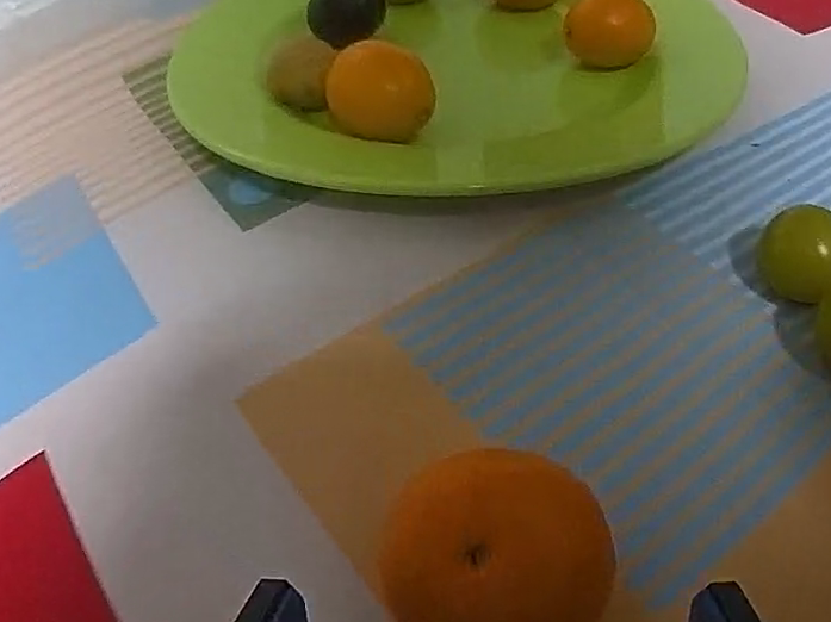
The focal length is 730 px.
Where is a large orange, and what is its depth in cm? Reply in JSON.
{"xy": [496, 546], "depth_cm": 11.6}
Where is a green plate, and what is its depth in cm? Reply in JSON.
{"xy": [516, 116], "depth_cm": 23.7}
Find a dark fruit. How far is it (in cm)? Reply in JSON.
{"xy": [343, 13], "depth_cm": 24.9}
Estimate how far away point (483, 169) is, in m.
0.198
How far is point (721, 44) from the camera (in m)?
0.250
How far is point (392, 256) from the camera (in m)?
0.200
